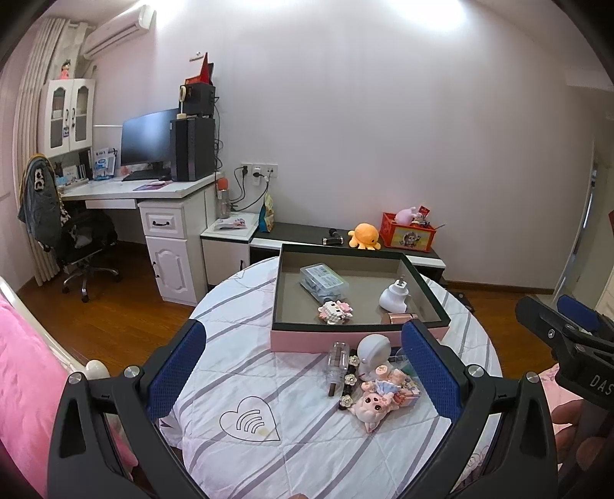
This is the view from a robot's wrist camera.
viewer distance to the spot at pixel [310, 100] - 123 cm
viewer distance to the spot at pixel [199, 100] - 102 cm
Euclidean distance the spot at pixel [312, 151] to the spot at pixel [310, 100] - 34 cm
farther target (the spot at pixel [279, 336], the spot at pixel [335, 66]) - the spot at pixel [335, 66]
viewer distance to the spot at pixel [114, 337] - 99 cm
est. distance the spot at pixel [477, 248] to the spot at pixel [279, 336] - 195 cm
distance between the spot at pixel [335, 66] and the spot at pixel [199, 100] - 84 cm
